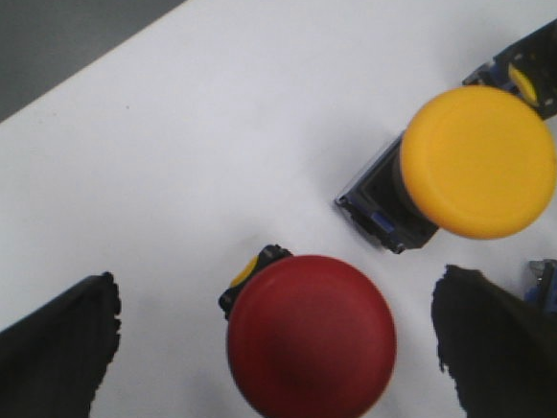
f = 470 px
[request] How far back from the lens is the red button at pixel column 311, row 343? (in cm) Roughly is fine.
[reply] 10 cm
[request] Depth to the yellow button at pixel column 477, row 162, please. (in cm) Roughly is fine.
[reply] 11 cm
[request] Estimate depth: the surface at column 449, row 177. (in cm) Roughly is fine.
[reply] 11 cm
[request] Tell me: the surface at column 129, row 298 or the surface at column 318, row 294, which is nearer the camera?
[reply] the surface at column 318, row 294
